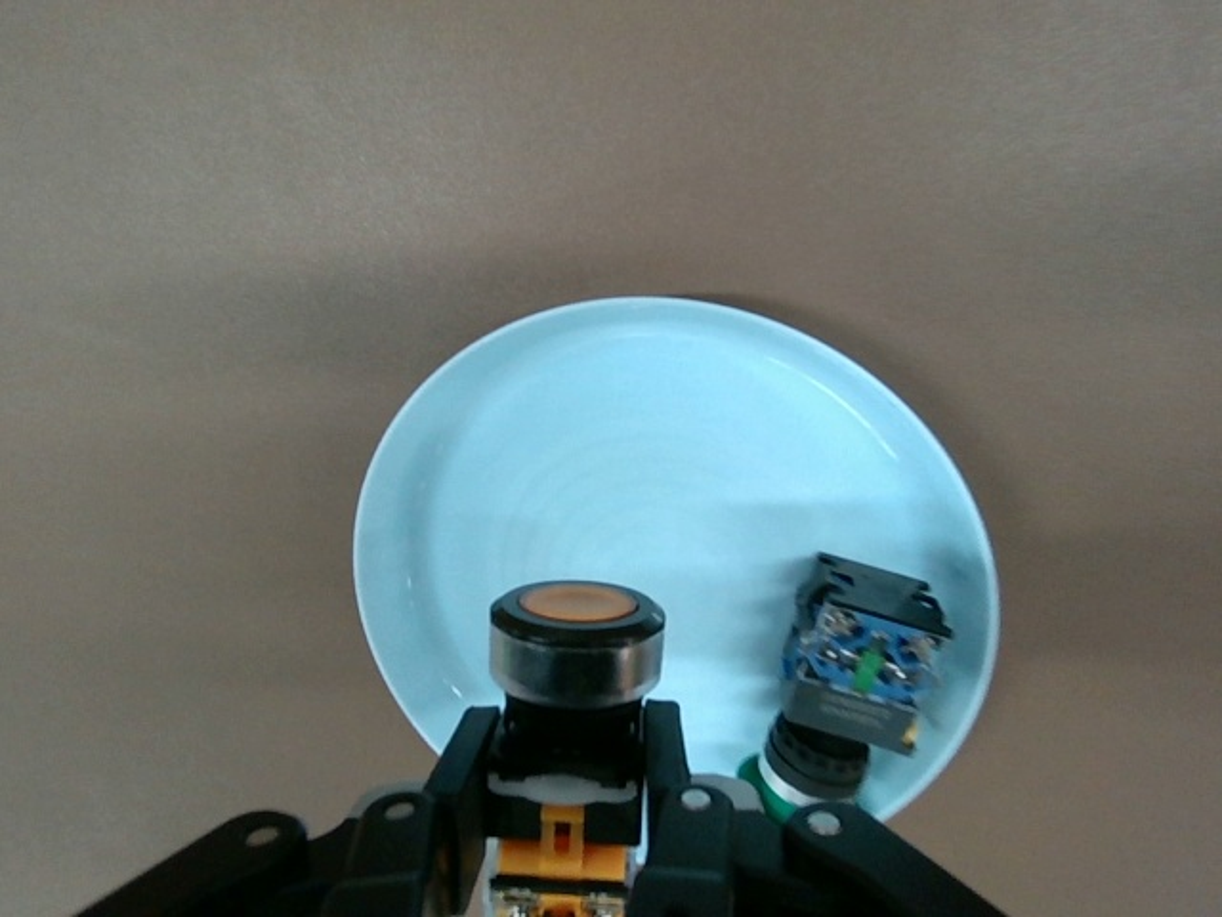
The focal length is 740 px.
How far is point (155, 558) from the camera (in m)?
0.268
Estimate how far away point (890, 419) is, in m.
0.184
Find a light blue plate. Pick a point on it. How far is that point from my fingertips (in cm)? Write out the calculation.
Where the fingertips would meet: pixel (570, 746), depth: about 16.4 cm
Light blue plate: pixel (673, 449), depth: about 21.0 cm
Forward = object depth - fingertip depth = 21.0 - 16.4 = 4.6 cm
Right of the fingertips: about 2.6 cm
Down from the fingertips: about -6.7 cm
Straight-line distance = sqrt(forward^2 + right^2 + down^2) = sqrt(4.6^2 + 2.6^2 + (-6.7)^2) = 8.5 cm
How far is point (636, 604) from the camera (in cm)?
15.3
